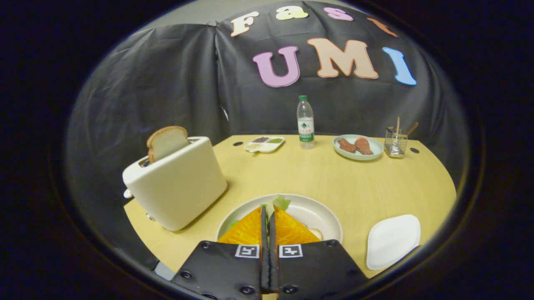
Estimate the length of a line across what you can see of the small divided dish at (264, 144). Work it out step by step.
Actual span ≈ 17.2 cm
Opposite edges: (245, 144), (281, 144)
Span in pixels = 281 - 245 = 36 px
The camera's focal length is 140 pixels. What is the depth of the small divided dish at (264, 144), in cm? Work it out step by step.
Distance = focal length · actual span / span in pixels = 140 · 17.2 / 36 = 66.9 cm
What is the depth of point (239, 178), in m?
0.417
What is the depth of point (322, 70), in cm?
60.7
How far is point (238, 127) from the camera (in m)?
1.025
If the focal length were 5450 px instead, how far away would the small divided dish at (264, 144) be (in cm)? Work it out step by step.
Distance = focal length · actual span / span in pixels = 5450 · 17.2 / 36 = 2603.9 cm
